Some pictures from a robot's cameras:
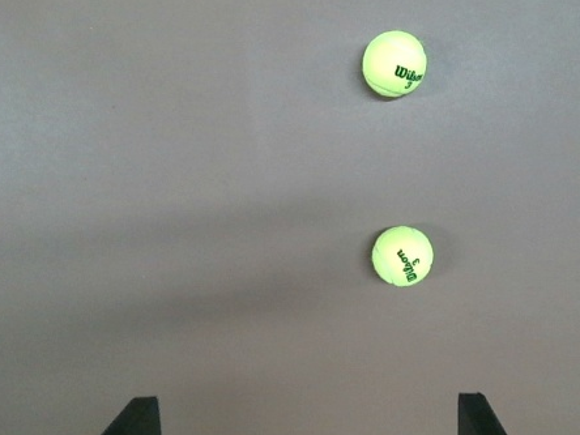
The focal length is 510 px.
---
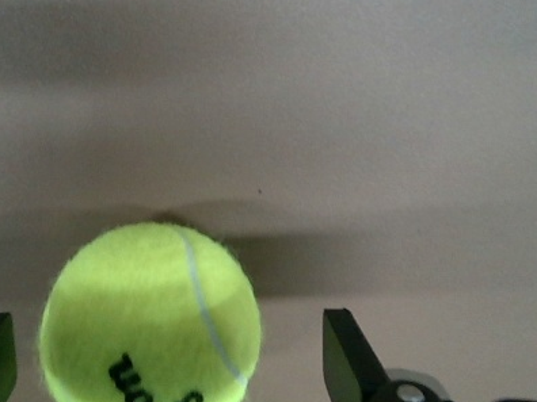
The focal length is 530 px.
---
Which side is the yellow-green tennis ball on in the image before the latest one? Right
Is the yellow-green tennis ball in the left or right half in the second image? Left
